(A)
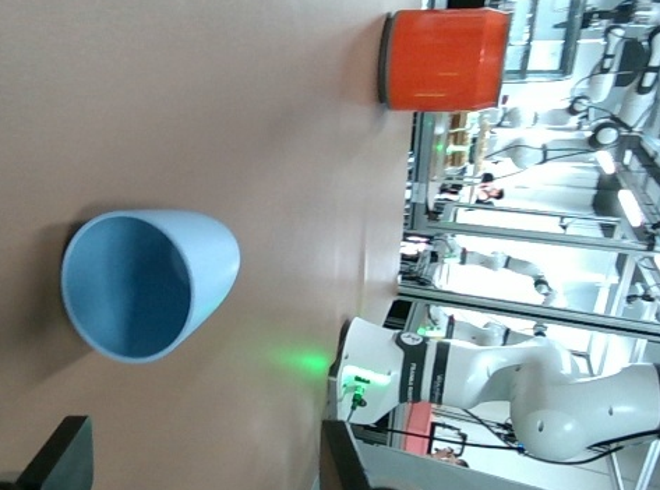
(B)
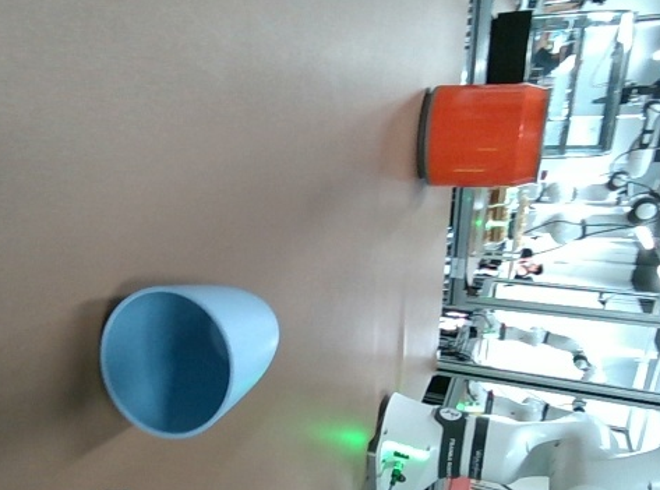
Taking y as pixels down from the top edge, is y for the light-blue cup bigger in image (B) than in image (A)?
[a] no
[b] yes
b
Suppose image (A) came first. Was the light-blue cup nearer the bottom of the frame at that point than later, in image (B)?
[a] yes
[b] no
b
